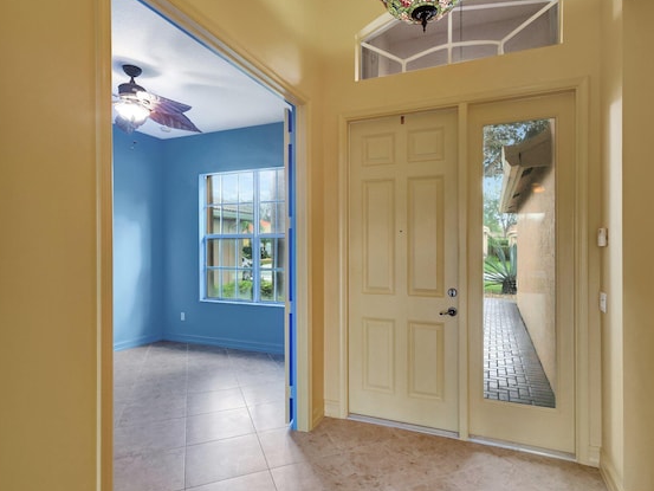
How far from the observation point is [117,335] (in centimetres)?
482

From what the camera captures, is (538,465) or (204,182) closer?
(538,465)

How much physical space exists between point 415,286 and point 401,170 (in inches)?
35.7

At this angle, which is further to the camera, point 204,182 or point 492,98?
point 204,182

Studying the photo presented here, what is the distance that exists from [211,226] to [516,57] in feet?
14.5

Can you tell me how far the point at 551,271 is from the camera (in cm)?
227

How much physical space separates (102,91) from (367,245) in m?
1.97

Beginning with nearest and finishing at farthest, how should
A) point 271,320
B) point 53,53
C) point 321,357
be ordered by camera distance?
1. point 53,53
2. point 321,357
3. point 271,320

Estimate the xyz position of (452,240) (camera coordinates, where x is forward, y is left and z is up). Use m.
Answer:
(2.49, -0.93, 0.04)

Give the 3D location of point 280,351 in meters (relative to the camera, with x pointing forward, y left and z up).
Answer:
(4.60, 0.61, -1.42)

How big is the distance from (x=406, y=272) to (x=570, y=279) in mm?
1087

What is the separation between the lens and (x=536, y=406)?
2.29 meters

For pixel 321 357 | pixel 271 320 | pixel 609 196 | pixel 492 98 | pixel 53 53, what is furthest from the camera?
pixel 271 320

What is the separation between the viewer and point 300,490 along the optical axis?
1.98 metres

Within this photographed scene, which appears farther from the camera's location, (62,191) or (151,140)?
(151,140)

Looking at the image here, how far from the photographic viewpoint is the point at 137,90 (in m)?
3.06

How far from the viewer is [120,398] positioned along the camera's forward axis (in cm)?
333

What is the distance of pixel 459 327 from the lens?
245 centimetres

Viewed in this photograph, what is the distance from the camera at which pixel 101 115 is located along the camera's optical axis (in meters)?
1.23

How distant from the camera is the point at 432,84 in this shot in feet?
8.21

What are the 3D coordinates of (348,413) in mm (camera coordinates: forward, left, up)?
(2808, -180, -1377)

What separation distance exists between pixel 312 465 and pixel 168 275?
4.08 meters

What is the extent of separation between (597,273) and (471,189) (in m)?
0.95
